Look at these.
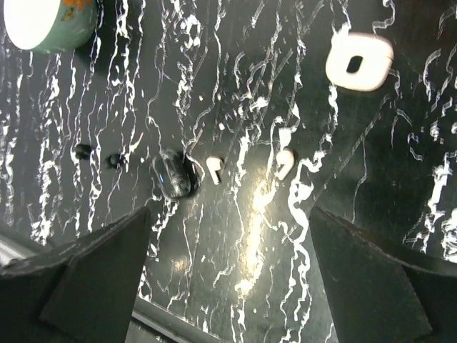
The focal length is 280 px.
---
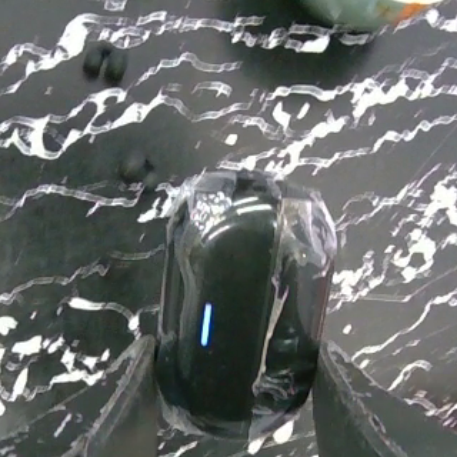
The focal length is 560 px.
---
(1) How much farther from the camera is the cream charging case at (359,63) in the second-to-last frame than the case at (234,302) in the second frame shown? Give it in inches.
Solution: 4.9
